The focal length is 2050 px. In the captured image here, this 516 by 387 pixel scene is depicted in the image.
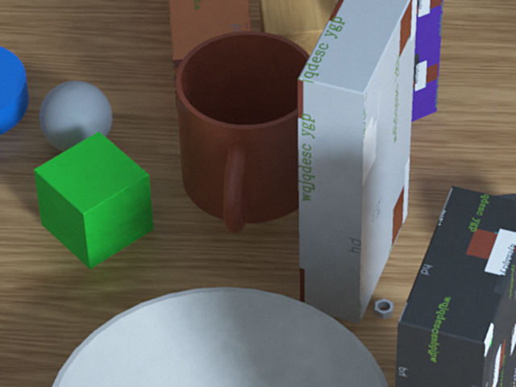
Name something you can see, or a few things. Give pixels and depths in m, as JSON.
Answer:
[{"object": "box", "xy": [354, 151], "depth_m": 1.026}, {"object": "nut", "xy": [385, 305], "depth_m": 1.127}]

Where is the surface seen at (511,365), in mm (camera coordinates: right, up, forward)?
(121, -82, 981)

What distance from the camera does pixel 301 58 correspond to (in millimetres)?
1164

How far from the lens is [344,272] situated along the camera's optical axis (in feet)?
3.59

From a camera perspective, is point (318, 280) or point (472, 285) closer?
point (472, 285)

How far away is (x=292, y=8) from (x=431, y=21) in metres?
0.10

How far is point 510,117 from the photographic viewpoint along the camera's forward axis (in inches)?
48.43

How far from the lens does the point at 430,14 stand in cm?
117.2

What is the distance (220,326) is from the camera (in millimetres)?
1078

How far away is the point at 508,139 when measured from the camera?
1217 mm

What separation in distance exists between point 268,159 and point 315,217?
0.08 m

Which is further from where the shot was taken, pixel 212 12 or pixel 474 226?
pixel 212 12

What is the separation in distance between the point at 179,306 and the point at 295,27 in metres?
0.23

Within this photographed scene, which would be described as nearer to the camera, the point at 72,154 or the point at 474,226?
the point at 474,226

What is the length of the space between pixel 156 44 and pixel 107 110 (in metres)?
0.10

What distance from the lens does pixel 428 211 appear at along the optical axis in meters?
1.18

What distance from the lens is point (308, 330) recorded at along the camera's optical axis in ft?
3.49

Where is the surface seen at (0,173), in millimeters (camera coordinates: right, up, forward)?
(-152, 12, 1206)
